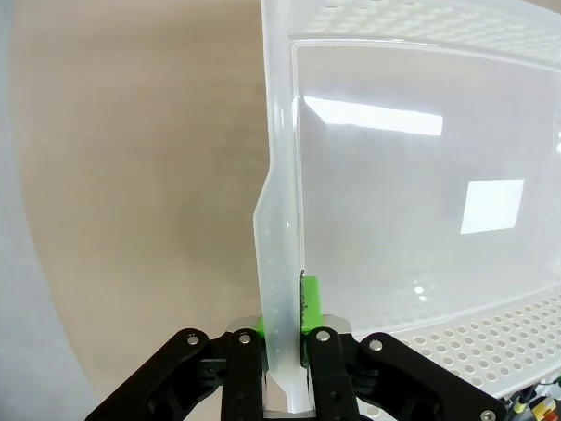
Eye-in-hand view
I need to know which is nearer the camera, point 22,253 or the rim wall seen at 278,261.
The nearer one is the rim wall seen at 278,261.
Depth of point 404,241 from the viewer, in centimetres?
It's about 20.8 centimetres away.
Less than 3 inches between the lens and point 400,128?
no
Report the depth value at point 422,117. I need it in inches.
7.1 inches from the camera.
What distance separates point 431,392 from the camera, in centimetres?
Looks like 7.7 centimetres.
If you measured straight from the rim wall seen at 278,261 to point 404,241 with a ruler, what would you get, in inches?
It's about 4.9 inches.
